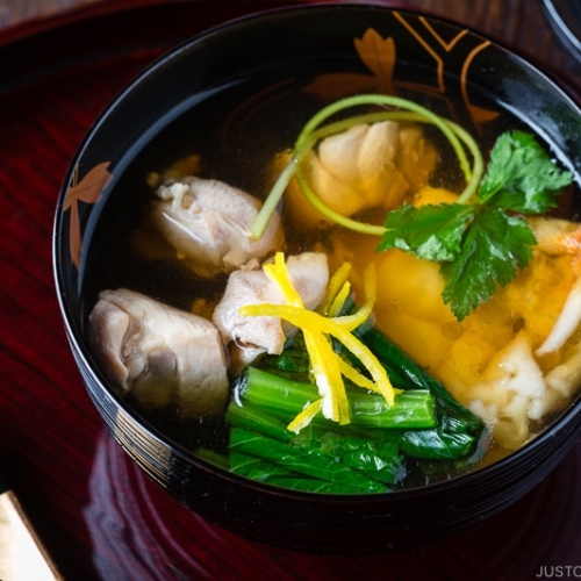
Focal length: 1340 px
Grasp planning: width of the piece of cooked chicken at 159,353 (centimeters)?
~2.0cm
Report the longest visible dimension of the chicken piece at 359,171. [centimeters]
~3.6cm
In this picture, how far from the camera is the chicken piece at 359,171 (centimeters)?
~30.7cm
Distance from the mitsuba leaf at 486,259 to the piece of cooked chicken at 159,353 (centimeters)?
~7.3cm
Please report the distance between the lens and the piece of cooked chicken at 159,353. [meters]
~0.272m
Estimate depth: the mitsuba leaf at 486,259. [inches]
~11.4in
